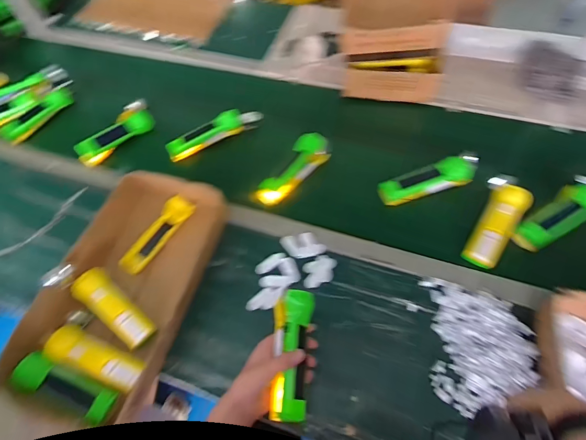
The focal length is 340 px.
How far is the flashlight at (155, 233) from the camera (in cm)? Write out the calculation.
Edges: (186, 199), (124, 270)
Physical size ~ 18.2 cm
Apparent size = sqrt((186 - 124)**2 + (270 - 199)**2) = 94 px
Distance = focal length * physical size / apparent size = 340 * 18.2 / 94 = 65.8 cm
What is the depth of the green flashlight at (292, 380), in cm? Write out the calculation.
Edges: (296, 289), (285, 422)
Physical size ~ 18.3 cm
Apparent size = sqrt((296 - 285)**2 + (422 - 289)**2) = 133 px
Distance = focal length * physical size / apparent size = 340 * 18.3 / 133 = 46.8 cm
